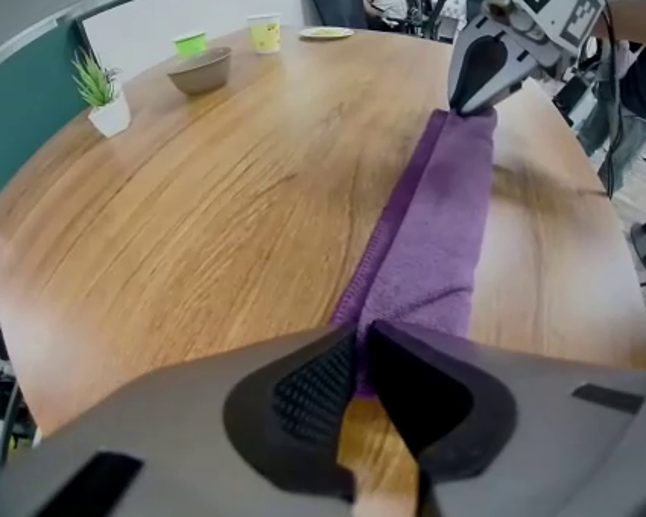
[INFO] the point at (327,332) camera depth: 0.106 metres.
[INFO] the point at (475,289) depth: 0.127 metres.
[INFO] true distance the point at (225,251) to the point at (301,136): 0.138 metres.
